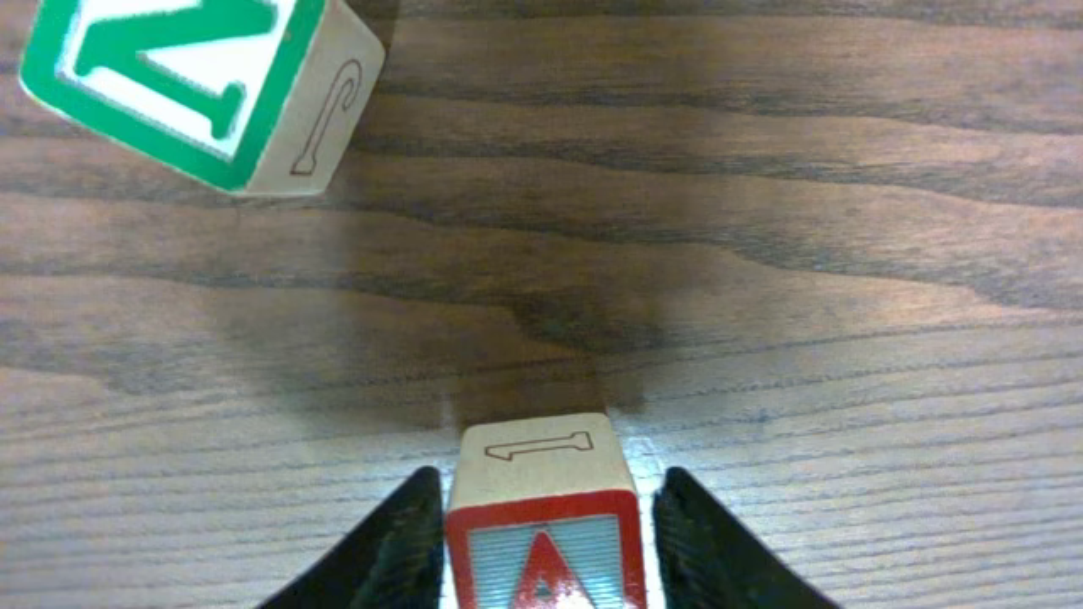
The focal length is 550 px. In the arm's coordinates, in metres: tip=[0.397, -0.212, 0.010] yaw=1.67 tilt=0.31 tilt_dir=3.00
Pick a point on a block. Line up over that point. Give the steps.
Block: pixel (224, 83)
Spot straight below the gripper: (540, 499)
Offset right in the picture ≈ -0.042 m
Offset up in the picture ≈ 0.064 m
Picture right, in the arm's axes = (cos(yaw), sin(yaw)) = (cos(1.67), sin(1.67)) = (-0.099, 0.995)
Picture up, in the arm's axes = (-sin(yaw), cos(yaw)) = (-0.995, -0.099)
Move = offset right × picture right + offset up × picture up = -0.042 × (-0.099, 0.995) + 0.064 × (-0.995, -0.099) = (-0.060, -0.048) m
Target = tip + move = (0.397, -0.212) + (-0.060, -0.048) = (0.337, -0.260) m
Distance to move = √((-0.060)² + (-0.048)²) = 0.077 m
Lined up before moving (within 0.02 m)? 0.077 ≥ 0.02, so no
